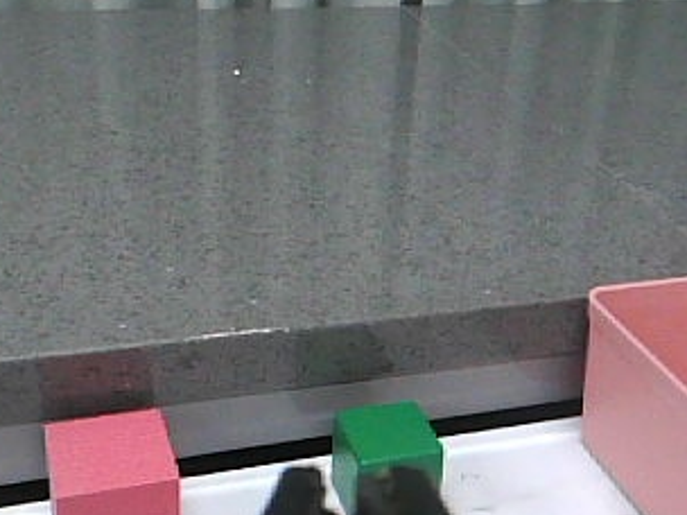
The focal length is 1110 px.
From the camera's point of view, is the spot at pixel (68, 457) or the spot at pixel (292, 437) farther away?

the spot at pixel (292, 437)

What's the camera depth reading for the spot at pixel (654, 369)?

0.582 metres

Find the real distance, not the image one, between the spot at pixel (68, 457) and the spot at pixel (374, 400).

0.184 metres

